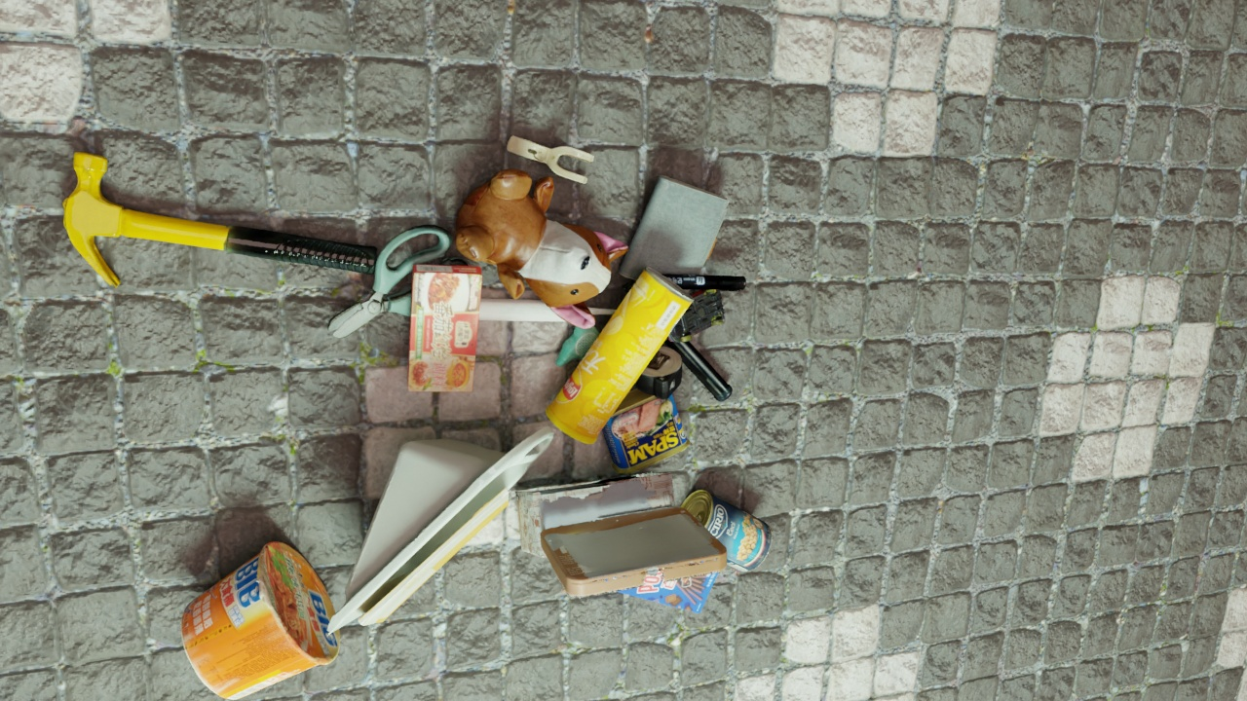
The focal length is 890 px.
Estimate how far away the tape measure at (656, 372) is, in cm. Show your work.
Opposite edges: (677, 352), (647, 394)
Real size parallel to the image plane ~ 6.4 cm
Size in pixels = sqrt((677 - 647)**2 + (394 - 352)**2) = 52 px
Depth = focal length * real size / size in pixels = 890 * 6.4 / 52 = 109.5 cm
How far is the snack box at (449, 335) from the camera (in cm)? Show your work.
Opposite edges: (448, 265), (440, 392)
Real size parallel to the image plane ~ 14.4 cm
Size in pixels = sqrt((448 - 440)**2 + (392 - 265)**2) = 127 px
Depth = focal length * real size / size in pixels = 890 * 14.4 / 127 = 100.9 cm
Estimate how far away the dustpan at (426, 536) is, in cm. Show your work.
Opposite edges: (333, 632), (549, 426)
Real size parallel to the image plane ~ 33.1 cm
Size in pixels = sqrt((549 - 333)**2 + (632 - 426)**2) = 298 px
Depth = focal length * real size / size in pixels = 890 * 33.1 / 298 = 98.9 cm
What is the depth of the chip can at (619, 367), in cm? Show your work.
Opposite edges: (671, 281), (565, 433)
Real size parallel to the image plane ~ 21.8 cm
Size in pixels = sqrt((671 - 565)**2 + (433 - 281)**2) = 185 px
Depth = focal length * real size / size in pixels = 890 * 21.8 / 185 = 104.9 cm
